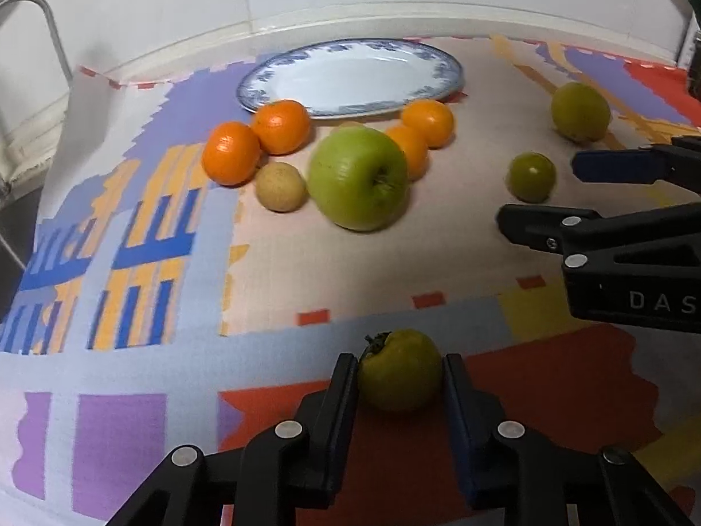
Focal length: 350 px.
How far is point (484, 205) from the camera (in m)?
0.190
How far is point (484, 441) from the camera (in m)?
0.073
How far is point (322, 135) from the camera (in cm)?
23.5
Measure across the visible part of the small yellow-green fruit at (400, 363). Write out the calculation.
True span ~ 2.8 cm
Edges: (400, 330), (400, 413)
Apparent span = 413 - 330 = 83 px
